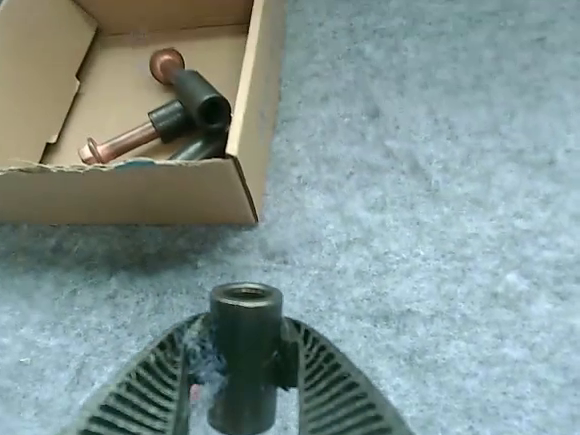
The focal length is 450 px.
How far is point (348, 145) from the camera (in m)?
0.230
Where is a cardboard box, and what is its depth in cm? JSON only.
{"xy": [56, 75], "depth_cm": 27.0}
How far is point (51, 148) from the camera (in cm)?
26.4
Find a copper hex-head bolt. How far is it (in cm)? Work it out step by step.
Location: (165, 62)
Endpoints: (154, 77), (177, 51)
Span in the image = √((177 - 154)² + (77 - 51)²) = 35 px
Actual span ≈ 2.0 cm
Distance = focal length · actual span / span in the image = 450 · 2.0 / 35 = 25.7 cm
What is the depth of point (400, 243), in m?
0.198
